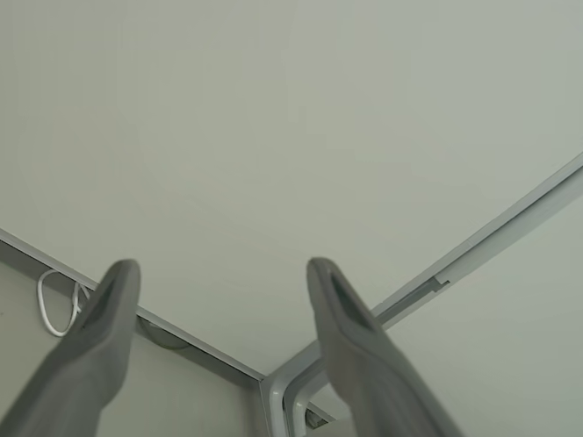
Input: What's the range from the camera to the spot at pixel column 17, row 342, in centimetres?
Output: around 63.6 centimetres
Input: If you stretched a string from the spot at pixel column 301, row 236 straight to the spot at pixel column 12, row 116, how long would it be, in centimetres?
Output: around 49.5 centimetres
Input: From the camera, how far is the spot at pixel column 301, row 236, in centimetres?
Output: around 77.4 centimetres
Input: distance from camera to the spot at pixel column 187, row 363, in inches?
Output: around 35.8 inches
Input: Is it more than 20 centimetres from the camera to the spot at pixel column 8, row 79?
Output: yep
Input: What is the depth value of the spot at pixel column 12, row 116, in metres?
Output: around 0.585 metres
